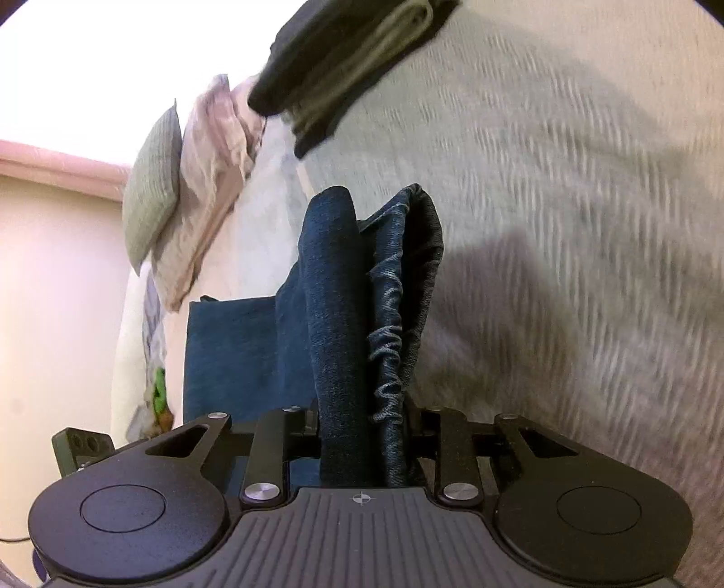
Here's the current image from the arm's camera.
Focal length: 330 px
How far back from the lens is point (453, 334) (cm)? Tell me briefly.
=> Seen from the camera, point (453, 334) lies at a depth of 20.8 cm.
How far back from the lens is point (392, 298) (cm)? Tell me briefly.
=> Seen from the camera, point (392, 298) lies at a depth of 10.9 cm.
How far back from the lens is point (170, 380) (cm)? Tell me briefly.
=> Seen from the camera, point (170, 380) lies at a depth of 114.8 cm.
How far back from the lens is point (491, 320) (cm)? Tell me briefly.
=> Seen from the camera, point (491, 320) lies at a depth of 18.8 cm.
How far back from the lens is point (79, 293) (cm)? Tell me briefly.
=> Seen from the camera, point (79, 293) lies at a depth of 148.8 cm.
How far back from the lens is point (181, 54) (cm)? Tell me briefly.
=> Seen from the camera, point (181, 54) lies at a depth of 114.9 cm.
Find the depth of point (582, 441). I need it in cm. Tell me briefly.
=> The estimated depth of point (582, 441) from the camera is 13.0 cm.
